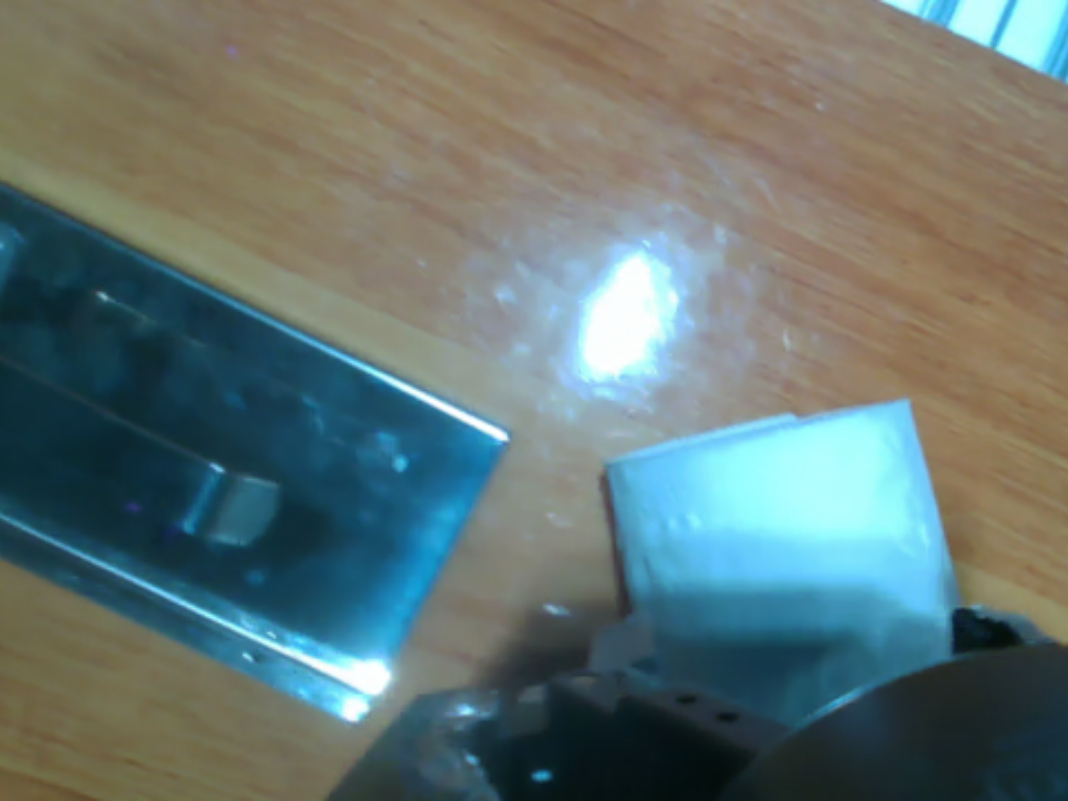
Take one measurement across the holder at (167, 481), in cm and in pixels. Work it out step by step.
Real size ≈ 9.7 cm
Opposite edges: (86, 595), (232, 297)
Size in pixels = sqrt((232 - 86)^2 + (595 - 297)^2) = 332 px
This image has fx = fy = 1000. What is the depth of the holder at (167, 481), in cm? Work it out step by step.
Depth = focal length * real size / size in pixels = 1000 * 9.7 / 332 = 29.2 cm
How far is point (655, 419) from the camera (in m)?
0.310
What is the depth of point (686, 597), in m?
0.223
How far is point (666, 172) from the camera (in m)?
0.316
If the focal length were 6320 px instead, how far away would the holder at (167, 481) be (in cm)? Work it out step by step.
Depth = focal length * real size / size in pixels = 6320 * 9.7 / 332 = 184.7 cm
